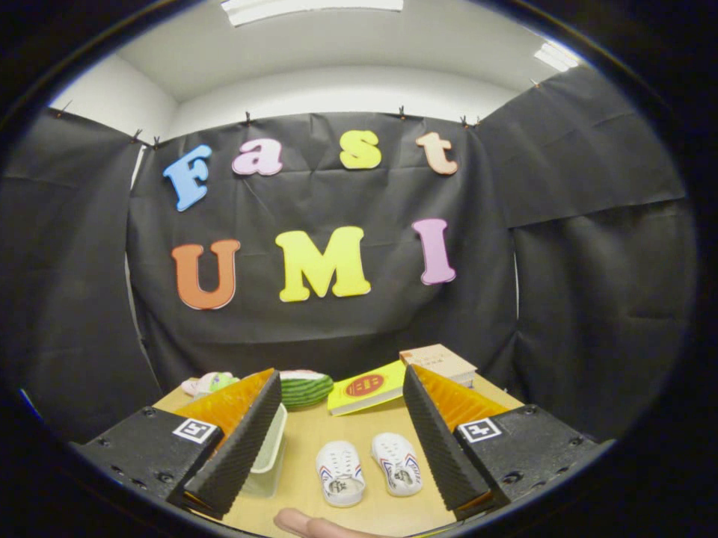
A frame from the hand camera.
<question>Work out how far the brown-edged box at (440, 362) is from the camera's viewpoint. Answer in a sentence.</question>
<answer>Seen from the camera, the brown-edged box at (440, 362) lies at a depth of 72 cm.</answer>
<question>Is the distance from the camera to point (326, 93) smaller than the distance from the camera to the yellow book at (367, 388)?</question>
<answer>no</answer>
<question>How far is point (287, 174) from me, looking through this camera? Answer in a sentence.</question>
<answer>From the lens, point (287, 174) is about 94 cm away.</answer>
